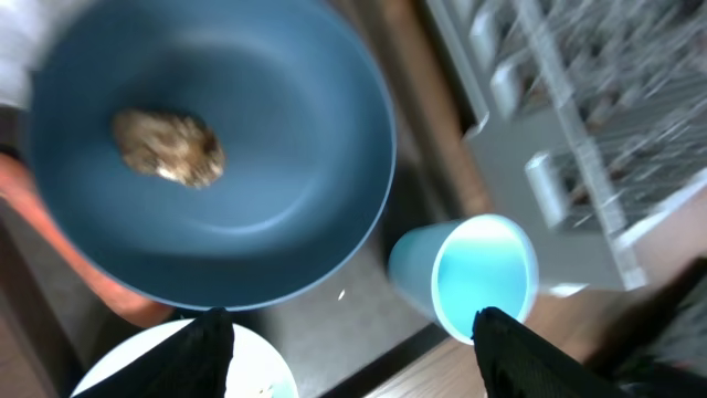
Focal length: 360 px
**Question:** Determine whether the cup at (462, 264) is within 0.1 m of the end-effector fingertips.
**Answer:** No.

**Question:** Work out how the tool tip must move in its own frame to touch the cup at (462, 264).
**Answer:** Right 0.079 m, then down 0.089 m, then forward 0.148 m.

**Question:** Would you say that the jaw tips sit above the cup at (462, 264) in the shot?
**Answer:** No.

